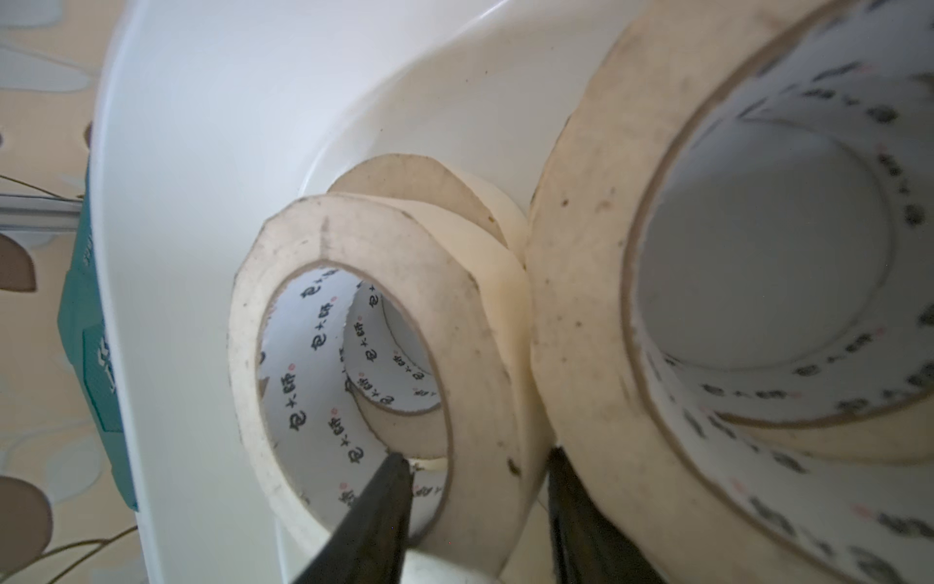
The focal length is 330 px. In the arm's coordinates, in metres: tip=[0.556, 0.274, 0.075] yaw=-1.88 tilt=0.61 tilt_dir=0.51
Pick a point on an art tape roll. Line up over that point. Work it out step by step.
Art tape roll: pixel (783, 142)
Spot straight below the gripper: (472, 473)
Error right in the image ≈ 0.077 m
Error up in the image ≈ 0.090 m
Image right, in the arm's axes = (cos(yaw), sin(yaw)) = (cos(-1.88), sin(-1.88)) = (-0.304, -0.953)
Image up, in the arm's axes = (-sin(yaw), cos(yaw)) = (0.953, -0.304)
Move = error right × image right + error up × image up = 0.077 × (-0.304, -0.953) + 0.090 × (0.953, -0.304) = (0.062, -0.101) m
Goal = tip + move = (0.556, 0.274) + (0.062, -0.101) = (0.618, 0.173) m
Length of the move = √(0.062² + (-0.101)²) = 0.119 m
Lined up to begin with (within 0.02 m)? 0.119 ≥ 0.02, so no
